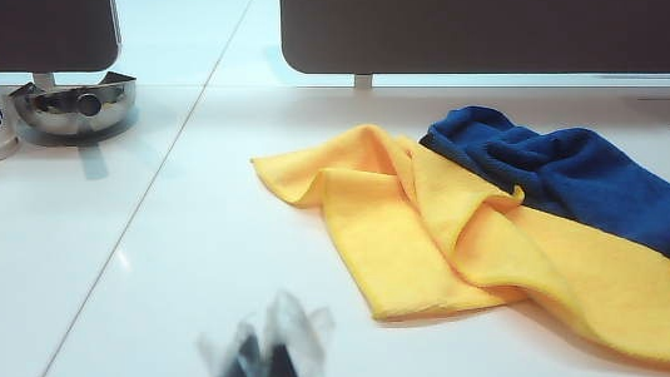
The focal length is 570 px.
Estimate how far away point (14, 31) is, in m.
0.668
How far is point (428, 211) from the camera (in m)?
0.419
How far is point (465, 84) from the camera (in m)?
0.726
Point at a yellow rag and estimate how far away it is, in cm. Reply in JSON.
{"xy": [433, 243], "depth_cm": 40.0}
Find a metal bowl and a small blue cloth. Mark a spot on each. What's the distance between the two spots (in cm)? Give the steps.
Metal bowl: pixel (83, 109), depth ≈ 55.3 cm
Small blue cloth: pixel (575, 175), depth ≈ 45.7 cm
Difference in the image plane ≈ 43.7 cm
Depth difference = 55.3 - 45.7 = 9.6 cm
Straight-line distance = √(difference in the image plane² + depth difference²) = √(43.7² + 9.6²) = 44.7 cm
